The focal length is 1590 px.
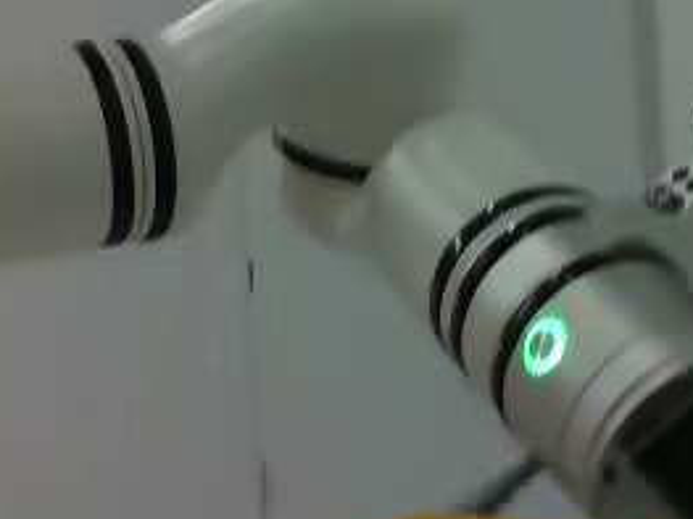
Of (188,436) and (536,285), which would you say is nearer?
(536,285)

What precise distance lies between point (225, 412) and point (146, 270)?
0.13 m

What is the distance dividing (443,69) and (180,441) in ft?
2.84

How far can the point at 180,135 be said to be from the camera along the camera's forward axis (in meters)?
0.42

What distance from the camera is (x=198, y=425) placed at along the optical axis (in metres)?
1.27

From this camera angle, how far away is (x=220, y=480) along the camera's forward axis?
4.160 ft

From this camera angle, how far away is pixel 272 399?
4.146 ft

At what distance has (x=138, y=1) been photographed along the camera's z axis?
4.318ft

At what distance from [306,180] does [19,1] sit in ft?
3.02

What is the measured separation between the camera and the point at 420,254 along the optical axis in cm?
40.3

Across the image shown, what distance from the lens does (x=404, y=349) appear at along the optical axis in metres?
1.25

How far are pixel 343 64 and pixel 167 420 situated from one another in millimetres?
866

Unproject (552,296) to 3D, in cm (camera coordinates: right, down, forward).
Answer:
(4.7, 0.8, 36.0)

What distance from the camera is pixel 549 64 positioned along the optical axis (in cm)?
129.0

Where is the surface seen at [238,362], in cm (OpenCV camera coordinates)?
(-8.4, 8.0, 126.6)

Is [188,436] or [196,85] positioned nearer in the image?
[196,85]

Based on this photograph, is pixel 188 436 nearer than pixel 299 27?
No

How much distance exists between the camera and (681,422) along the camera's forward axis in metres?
0.32

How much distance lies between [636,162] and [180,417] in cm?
41.6

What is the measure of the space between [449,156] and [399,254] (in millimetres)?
29

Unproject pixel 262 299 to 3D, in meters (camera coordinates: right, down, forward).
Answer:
(-0.065, 0.031, 1.263)
